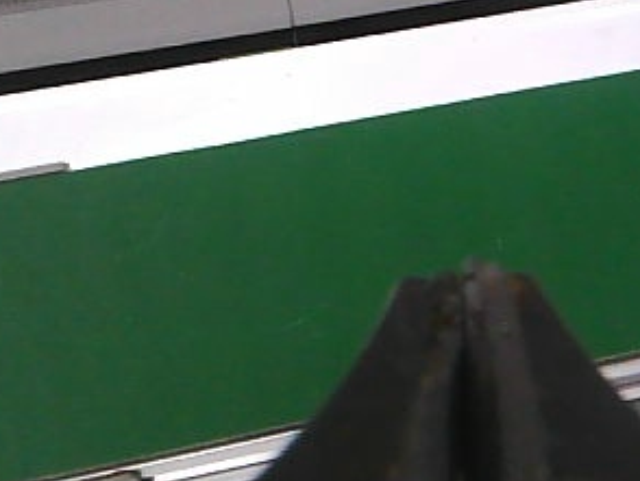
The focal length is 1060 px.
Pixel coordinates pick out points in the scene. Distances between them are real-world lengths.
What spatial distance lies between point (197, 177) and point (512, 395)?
365 millimetres

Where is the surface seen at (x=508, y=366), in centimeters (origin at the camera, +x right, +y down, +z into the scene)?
(1.7, 1.1, 9.6)

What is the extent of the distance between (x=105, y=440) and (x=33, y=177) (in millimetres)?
144

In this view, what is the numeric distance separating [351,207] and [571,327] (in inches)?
4.03

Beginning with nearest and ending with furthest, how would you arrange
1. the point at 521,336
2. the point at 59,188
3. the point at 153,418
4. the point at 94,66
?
1. the point at 521,336
2. the point at 153,418
3. the point at 59,188
4. the point at 94,66

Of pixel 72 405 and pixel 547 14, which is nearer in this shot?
pixel 72 405

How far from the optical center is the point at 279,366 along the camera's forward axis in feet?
1.216

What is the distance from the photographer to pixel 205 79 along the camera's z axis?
2.019 feet

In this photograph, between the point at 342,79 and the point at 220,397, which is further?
the point at 342,79

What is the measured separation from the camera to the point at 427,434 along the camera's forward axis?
86mm

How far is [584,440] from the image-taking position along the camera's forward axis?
0.082 meters

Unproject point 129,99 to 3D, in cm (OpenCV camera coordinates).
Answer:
(-10.6, -8.0, 61.2)

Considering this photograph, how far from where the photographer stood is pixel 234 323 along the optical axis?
15.29 inches

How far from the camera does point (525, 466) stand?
0.269ft

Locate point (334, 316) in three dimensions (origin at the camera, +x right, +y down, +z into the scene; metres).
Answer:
(0.005, 0.026, 0.383)

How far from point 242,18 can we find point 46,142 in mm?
127

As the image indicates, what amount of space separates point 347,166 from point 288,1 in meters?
0.207

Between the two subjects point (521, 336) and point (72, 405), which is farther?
point (72, 405)

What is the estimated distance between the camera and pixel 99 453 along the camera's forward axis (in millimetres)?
358

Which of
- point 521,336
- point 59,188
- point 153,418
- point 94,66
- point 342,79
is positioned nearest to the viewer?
point 521,336

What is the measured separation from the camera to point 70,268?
42.1 centimetres

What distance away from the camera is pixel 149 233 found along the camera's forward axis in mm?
428
